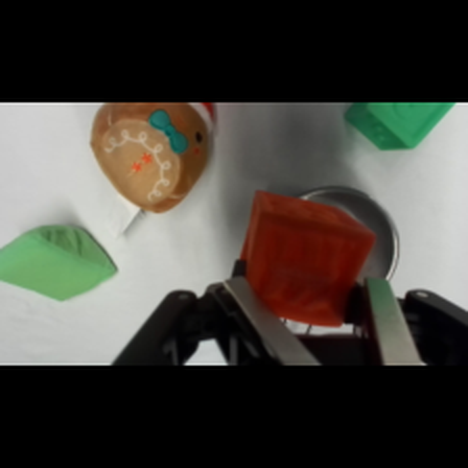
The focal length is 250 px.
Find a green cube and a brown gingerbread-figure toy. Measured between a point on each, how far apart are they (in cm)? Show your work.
Green cube: pixel (389, 126), depth: about 20.1 cm
Brown gingerbread-figure toy: pixel (153, 153), depth: about 19.3 cm
Offset in the image plane: about 18.7 cm
Depth offset = 20.1 - 19.3 = 0.8 cm
Total distance = sqrt(offset in the image plane^2 + depth offset^2) = sqrt(18.7^2 + 0.8^2) = 18.7 cm
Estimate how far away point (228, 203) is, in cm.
28.2
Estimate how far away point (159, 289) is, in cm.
31.6
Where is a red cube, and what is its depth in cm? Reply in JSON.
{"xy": [303, 260], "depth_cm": 12.0}
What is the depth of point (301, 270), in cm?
12.2
